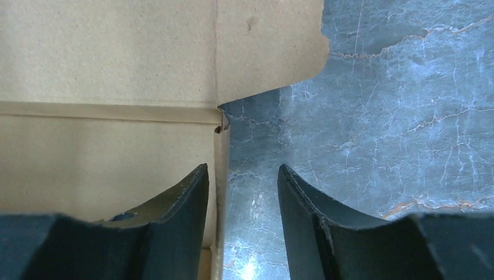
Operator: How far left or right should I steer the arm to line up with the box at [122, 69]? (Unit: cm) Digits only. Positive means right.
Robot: -7.6
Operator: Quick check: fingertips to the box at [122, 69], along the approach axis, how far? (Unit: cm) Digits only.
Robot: 5.3
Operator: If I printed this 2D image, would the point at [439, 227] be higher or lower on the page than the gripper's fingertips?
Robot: lower
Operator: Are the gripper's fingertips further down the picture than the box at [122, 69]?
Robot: yes
